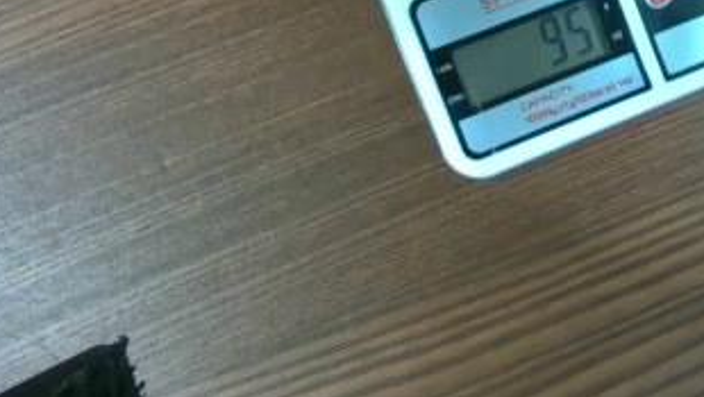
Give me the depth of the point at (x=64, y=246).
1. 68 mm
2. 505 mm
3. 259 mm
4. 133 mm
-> 3. 259 mm
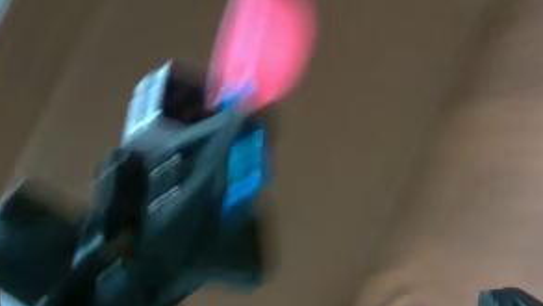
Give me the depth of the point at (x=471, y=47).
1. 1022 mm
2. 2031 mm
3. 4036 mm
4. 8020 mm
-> 1. 1022 mm
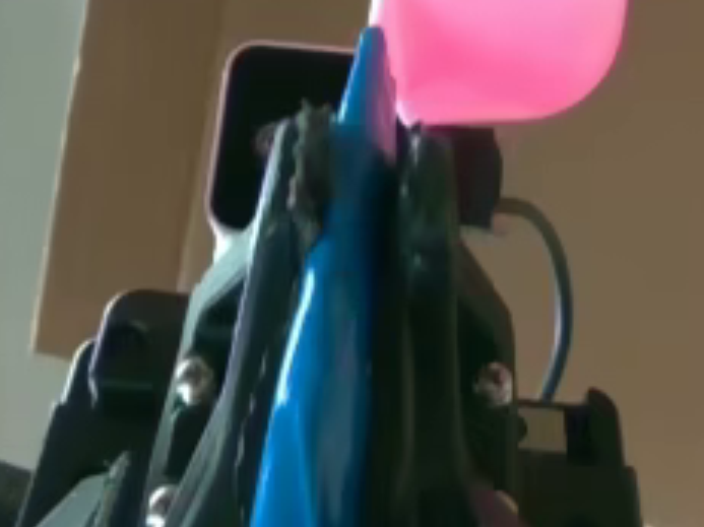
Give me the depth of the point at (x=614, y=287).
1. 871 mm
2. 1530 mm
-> 1. 871 mm
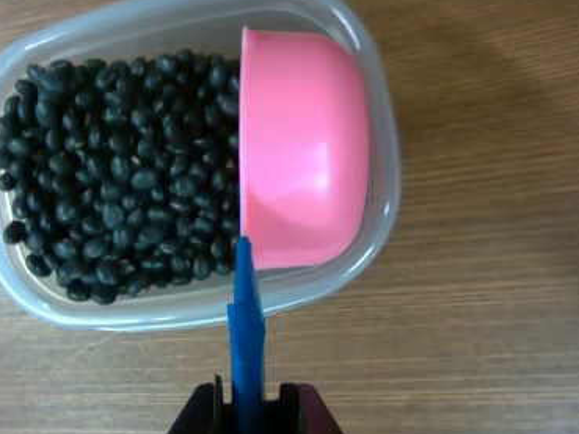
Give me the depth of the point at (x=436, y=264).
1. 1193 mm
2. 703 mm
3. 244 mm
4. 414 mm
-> 3. 244 mm
